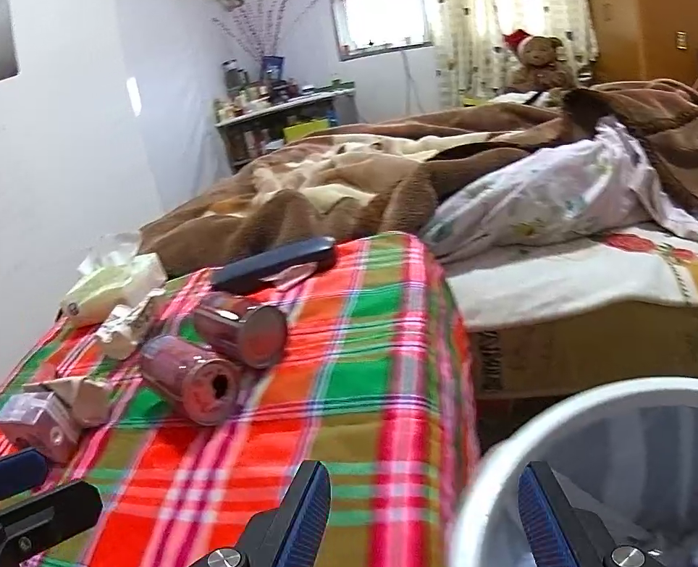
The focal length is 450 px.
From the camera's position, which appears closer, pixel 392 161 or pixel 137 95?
pixel 392 161

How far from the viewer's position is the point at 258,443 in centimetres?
27.0

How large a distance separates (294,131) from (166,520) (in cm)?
240.8

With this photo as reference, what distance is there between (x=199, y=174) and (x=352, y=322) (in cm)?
209.8

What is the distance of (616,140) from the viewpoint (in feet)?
2.389

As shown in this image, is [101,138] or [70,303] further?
[101,138]

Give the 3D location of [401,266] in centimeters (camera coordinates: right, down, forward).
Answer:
(5.3, -1.8, 45.7)

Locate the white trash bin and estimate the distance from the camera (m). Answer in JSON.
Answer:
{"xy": [670, 404], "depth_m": 0.210}

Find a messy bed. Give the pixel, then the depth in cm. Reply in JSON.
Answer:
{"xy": [648, 208], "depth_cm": 67.9}

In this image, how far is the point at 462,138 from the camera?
3.640ft

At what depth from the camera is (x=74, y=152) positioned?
1.410 m

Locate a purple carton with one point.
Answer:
(36, 429)

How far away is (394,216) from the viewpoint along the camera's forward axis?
640mm

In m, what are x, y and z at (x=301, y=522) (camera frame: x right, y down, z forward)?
(-0.012, 0.052, 0.088)

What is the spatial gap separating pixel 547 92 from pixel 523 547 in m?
2.495

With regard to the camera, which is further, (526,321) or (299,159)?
(299,159)

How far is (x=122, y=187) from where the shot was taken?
166.8 centimetres

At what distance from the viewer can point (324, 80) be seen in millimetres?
2591

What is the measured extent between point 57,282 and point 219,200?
809mm

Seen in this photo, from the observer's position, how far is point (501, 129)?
4.494 feet
